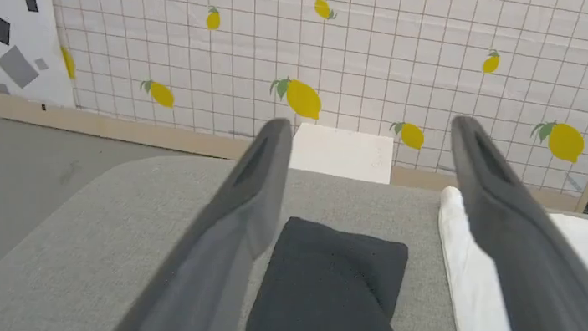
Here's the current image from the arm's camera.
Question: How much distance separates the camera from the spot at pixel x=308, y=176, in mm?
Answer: Roughly 463mm.

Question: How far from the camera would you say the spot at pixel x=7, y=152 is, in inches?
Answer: I'd say 44.4in.

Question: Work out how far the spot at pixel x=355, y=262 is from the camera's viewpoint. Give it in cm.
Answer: I'd say 34.2cm.

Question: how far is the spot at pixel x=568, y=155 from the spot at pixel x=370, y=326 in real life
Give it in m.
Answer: Looks like 0.802m.

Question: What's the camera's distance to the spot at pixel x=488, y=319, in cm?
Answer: 29.1cm.

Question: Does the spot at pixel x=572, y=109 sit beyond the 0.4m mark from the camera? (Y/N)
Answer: Y

